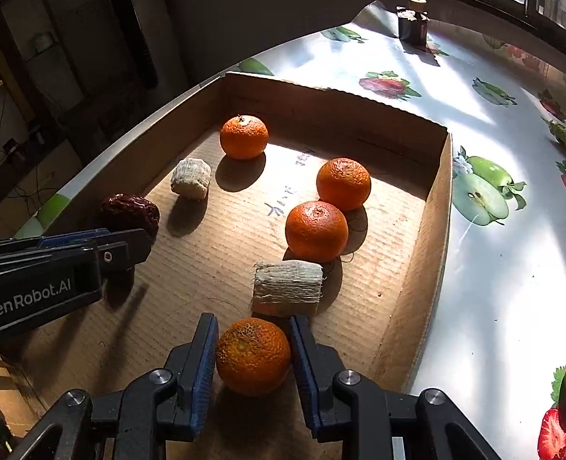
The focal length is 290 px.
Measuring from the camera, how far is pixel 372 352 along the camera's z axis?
0.128 m

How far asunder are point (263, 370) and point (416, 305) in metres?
0.073

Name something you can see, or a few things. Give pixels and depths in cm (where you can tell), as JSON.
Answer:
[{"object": "fruit-print cloth", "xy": [514, 260]}, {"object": "box floor", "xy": [386, 266], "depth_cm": 15.6}, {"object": "pale chunk", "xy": [287, 289], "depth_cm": 12.3}]

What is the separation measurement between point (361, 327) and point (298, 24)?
1.456 m

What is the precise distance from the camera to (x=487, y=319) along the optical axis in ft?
0.436

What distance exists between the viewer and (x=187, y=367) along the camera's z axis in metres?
0.078

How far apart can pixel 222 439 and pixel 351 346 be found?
7.6cm

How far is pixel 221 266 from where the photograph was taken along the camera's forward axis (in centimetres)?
15.9

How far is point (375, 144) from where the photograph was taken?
215 millimetres

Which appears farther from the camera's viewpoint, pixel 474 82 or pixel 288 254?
pixel 474 82

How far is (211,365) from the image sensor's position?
91mm

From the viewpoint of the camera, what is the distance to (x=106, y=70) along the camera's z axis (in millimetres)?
1329

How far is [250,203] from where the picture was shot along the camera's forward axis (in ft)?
0.607

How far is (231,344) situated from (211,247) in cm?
7.4

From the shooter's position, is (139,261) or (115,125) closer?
(139,261)

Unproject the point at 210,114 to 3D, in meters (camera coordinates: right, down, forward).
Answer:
(-0.063, -0.105, 0.243)

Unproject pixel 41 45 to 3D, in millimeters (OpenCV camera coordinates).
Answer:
(-1302, -1089, 946)

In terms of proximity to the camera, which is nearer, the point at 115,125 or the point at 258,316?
the point at 258,316
